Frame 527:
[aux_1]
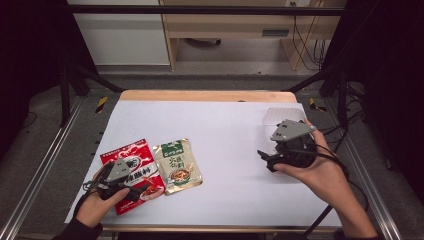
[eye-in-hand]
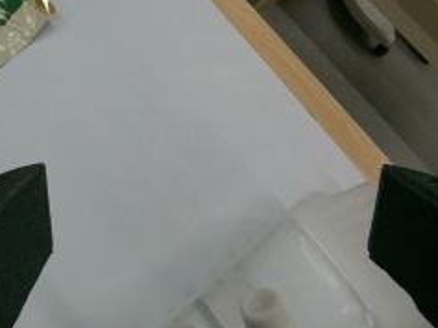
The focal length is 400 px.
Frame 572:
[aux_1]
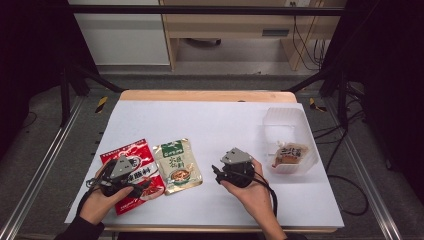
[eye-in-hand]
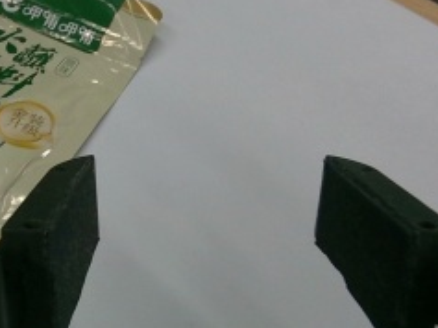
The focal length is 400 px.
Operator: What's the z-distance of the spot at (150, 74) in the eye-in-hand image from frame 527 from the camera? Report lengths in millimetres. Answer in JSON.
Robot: {"answer_mm": 399}
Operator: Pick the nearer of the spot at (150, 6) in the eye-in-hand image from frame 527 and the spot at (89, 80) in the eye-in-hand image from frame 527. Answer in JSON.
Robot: {"answer": "spot at (89, 80) in the eye-in-hand image from frame 527"}
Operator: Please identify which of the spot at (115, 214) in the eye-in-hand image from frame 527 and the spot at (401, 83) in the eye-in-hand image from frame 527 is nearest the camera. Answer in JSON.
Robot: {"answer": "spot at (115, 214) in the eye-in-hand image from frame 527"}
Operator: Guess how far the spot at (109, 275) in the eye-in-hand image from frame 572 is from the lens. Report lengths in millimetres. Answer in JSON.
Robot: {"answer_mm": 163}
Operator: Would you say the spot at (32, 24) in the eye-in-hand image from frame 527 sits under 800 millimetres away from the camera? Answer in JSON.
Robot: {"answer": true}
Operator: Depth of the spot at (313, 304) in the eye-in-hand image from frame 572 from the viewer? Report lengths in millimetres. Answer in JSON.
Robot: {"answer_mm": 180}
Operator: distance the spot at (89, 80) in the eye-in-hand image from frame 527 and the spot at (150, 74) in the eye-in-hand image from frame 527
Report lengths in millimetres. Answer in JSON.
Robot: {"answer_mm": 65}
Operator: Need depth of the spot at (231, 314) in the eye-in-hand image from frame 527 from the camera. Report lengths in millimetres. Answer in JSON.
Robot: {"answer_mm": 325}
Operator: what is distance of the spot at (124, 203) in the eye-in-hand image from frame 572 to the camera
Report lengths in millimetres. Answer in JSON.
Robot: {"answer_mm": 184}
